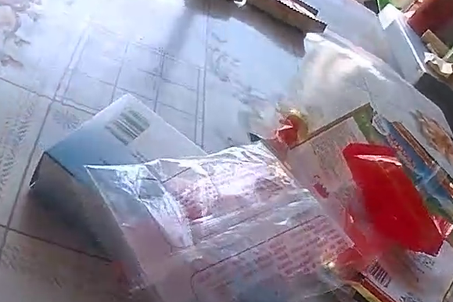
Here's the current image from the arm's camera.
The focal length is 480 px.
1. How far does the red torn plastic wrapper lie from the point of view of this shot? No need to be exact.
341 millimetres
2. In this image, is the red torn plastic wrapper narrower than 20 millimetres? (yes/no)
no
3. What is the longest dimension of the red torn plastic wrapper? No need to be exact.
91 millimetres
